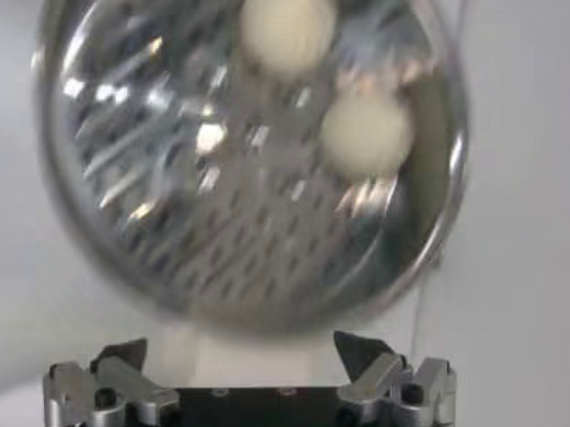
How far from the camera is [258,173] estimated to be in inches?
14.24

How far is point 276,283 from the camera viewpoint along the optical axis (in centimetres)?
35.7

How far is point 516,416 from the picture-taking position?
634mm

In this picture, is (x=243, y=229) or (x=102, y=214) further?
(x=243, y=229)

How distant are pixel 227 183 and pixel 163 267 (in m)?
0.080

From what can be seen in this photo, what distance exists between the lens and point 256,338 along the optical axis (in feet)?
0.942

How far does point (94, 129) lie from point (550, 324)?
2.134ft

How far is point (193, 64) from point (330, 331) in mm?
216

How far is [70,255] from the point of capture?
42.6cm

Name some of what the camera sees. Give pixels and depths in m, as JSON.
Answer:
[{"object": "steamer", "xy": [246, 139], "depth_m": 0.361}]

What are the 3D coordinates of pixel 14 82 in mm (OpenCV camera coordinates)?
(-261, -128, 425)

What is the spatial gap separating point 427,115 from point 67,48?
27.0 cm

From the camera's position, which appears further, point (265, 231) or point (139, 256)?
point (265, 231)

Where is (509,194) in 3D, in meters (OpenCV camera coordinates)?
(0.303, -0.025, 0.682)

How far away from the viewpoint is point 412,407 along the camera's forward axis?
153 millimetres

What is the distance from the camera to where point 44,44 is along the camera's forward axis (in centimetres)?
24.1

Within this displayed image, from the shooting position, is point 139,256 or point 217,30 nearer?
point 139,256

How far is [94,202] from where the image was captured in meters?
0.296
